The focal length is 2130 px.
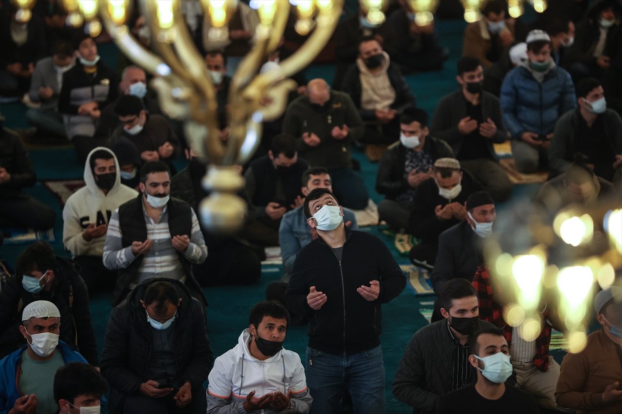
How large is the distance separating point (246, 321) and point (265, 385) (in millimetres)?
3798

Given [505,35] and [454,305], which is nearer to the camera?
[454,305]

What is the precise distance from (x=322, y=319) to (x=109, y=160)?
4107 mm

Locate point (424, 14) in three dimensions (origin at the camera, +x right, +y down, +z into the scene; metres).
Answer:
(1.34, -2.27, 25.09)

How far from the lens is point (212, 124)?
7.62 metres

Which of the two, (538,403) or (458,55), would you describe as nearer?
(538,403)

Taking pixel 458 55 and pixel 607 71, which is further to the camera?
pixel 458 55

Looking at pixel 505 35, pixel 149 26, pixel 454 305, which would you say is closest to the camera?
pixel 149 26

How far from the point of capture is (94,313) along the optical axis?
1567 centimetres

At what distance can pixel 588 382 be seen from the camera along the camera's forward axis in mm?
11930

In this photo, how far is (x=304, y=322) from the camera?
1526 cm

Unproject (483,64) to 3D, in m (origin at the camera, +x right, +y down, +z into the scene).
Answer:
(2.00, -1.65, 24.67)

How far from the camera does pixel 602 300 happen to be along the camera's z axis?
1208cm

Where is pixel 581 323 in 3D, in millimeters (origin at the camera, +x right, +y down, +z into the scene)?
(1881, 808, 14773)

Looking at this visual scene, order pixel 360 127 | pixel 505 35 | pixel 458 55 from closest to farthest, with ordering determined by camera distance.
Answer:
1. pixel 360 127
2. pixel 505 35
3. pixel 458 55

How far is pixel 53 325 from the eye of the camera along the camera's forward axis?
471 inches

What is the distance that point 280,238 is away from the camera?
14.9m

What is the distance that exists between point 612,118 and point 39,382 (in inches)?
329

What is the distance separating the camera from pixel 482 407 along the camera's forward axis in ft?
34.2

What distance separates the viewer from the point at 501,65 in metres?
22.8

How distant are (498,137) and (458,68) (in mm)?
728

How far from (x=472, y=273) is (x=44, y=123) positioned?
926 centimetres

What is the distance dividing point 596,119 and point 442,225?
3028mm
